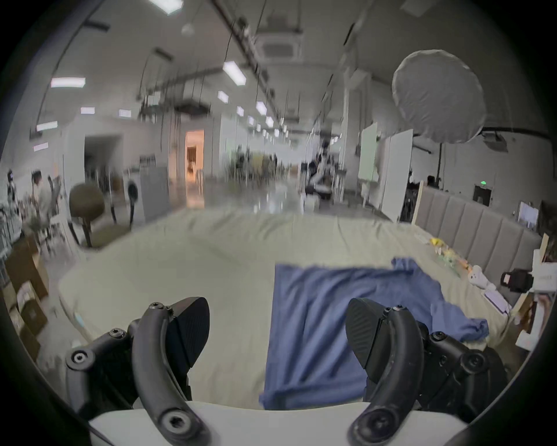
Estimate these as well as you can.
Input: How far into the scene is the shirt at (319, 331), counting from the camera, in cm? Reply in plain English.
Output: Relative to the camera, the shirt at (319, 331) sits at a depth of 32 centimetres.
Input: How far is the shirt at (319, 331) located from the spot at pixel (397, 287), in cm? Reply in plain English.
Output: The actual distance between the shirt at (319, 331) and the spot at pixel (397, 287) is close to 35 centimetres.
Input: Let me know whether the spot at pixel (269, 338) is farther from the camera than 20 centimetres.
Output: yes
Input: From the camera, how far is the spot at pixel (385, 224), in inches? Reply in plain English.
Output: The spot at pixel (385, 224) lies at roughly 44 inches from the camera.
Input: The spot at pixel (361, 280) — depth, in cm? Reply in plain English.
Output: Along the camera's viewing axis, the spot at pixel (361, 280) is 50 centimetres out.
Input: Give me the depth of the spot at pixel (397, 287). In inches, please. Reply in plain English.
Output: Relative to the camera, the spot at pixel (397, 287) sits at a depth of 18 inches.
